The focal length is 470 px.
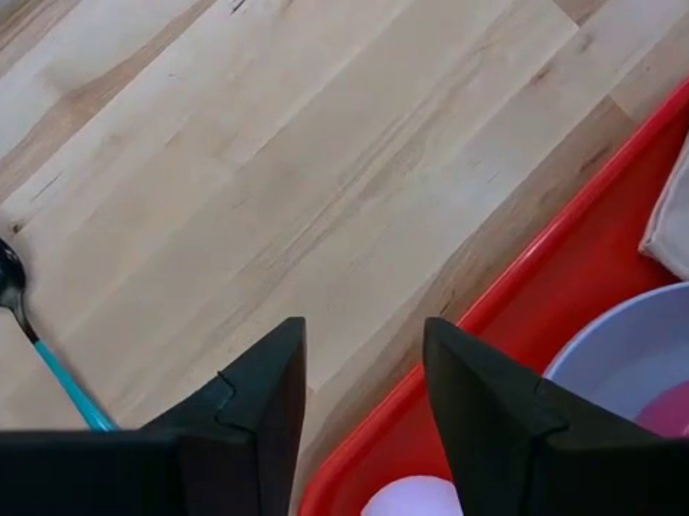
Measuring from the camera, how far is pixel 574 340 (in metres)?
0.28

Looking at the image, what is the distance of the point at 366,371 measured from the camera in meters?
0.30

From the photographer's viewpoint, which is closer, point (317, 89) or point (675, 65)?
point (317, 89)

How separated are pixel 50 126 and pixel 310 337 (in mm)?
210

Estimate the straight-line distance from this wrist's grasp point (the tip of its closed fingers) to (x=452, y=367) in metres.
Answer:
0.03

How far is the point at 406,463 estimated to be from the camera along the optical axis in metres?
0.29

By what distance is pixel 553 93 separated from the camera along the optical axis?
1.031ft

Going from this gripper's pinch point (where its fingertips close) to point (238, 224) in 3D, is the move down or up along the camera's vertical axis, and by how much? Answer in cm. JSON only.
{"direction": "up", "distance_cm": 4.1}

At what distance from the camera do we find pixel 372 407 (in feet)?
0.97

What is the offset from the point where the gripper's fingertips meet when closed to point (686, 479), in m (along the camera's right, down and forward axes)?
(0.022, -0.002, -0.071)

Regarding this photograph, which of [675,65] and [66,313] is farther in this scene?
[675,65]

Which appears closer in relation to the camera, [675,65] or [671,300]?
[671,300]

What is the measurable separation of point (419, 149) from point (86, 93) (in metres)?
0.21

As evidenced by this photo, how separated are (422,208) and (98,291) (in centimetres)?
21.2

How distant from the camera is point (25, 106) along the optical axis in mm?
283

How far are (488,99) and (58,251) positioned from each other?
0.960ft

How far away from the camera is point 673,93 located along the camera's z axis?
11.82 inches

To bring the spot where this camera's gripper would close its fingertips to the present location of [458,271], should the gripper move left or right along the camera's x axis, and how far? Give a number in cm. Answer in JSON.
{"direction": "right", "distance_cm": 6.7}

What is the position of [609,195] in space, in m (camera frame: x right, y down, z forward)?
(0.174, -0.041, 0.311)

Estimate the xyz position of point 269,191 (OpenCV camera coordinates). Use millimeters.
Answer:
(-48, -42, 295)

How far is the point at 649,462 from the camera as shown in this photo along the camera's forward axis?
43mm

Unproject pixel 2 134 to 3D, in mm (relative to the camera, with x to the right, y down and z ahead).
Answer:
(-214, -78, 281)

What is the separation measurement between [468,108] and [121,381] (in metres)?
0.28

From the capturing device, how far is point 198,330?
0.29 m

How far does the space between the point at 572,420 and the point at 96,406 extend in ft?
0.97
